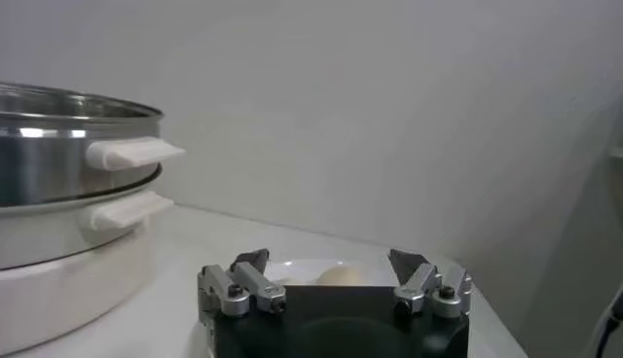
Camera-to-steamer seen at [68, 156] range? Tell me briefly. Estimated at 10.6 inches.
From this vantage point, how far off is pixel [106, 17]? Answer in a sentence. That's 24.7 inches.
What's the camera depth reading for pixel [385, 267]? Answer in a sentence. I'd say 23.2 inches.
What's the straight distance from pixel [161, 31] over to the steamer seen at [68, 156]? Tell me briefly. Roughly 18.0 inches in a straight line.
